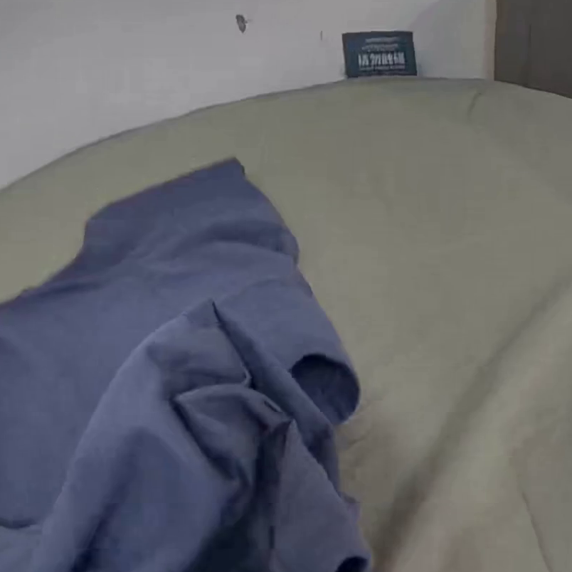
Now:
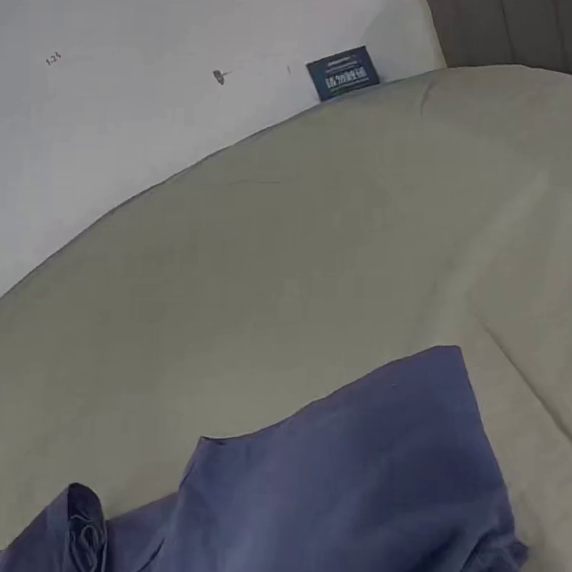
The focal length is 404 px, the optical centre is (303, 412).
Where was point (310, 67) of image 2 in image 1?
[345, 38]
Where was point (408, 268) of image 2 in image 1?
[434, 354]
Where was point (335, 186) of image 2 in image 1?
[349, 188]
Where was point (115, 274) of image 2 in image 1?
[56, 234]
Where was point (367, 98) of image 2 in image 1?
[401, 88]
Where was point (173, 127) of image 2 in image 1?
[176, 68]
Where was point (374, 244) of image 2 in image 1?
[391, 296]
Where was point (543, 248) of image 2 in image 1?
out of view
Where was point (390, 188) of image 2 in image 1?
[421, 214]
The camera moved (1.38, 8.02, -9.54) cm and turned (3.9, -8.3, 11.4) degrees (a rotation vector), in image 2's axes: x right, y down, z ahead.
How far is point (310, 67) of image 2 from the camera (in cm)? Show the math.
Match in image 1: (345, 38)
Lens distortion: too large to triangulate
Depth ~ 80.9 cm
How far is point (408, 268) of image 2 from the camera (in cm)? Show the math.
Match in image 1: (434, 354)
Lens distortion: too large to triangulate
Depth ~ 30.4 cm
